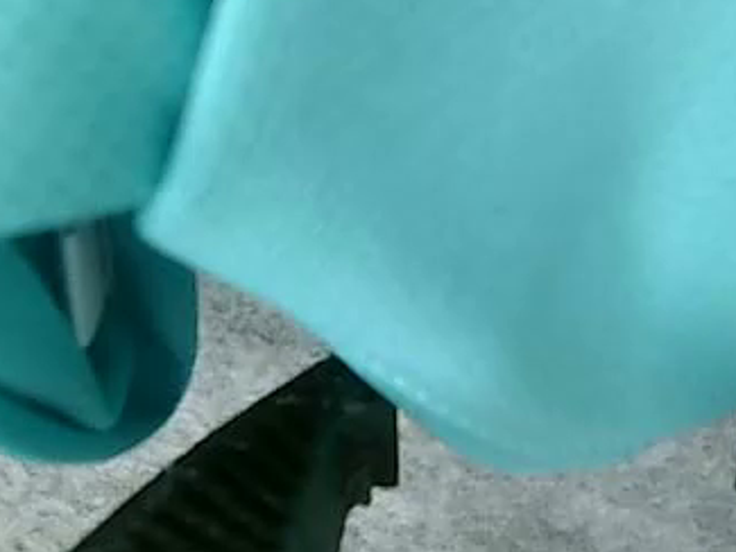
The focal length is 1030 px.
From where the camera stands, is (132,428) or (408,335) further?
(132,428)

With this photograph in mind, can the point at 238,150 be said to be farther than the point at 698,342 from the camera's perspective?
No

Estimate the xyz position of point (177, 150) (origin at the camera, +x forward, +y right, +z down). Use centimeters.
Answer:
(7.1, -1.3, -0.9)

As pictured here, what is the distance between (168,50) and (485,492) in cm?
10.0

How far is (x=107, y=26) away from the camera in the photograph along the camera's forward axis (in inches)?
2.52

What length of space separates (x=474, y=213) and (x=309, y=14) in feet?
0.082

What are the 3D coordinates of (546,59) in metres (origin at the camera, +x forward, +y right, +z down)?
(0.081, 0.014, -0.017)

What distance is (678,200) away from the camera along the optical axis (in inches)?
3.36

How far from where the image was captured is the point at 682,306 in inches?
3.60

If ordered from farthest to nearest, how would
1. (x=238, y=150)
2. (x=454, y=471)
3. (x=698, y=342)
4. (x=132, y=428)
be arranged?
(x=454, y=471) > (x=132, y=428) > (x=698, y=342) > (x=238, y=150)

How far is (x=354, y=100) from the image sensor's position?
76 millimetres

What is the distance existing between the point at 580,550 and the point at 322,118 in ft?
0.319

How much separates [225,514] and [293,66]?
0.046 m

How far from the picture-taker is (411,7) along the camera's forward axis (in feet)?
0.242

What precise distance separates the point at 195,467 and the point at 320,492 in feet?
0.041

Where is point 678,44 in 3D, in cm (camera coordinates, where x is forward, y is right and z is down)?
(7.7, 2.4, -1.8)

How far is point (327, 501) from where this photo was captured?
10.5 cm

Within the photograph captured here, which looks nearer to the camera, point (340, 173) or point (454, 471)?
point (340, 173)

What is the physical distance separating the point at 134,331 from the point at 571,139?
61 millimetres

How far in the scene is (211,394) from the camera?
0.567ft

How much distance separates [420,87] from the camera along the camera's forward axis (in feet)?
0.256

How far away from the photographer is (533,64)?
0.264ft

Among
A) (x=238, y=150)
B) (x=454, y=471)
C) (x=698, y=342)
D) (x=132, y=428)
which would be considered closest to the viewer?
(x=238, y=150)
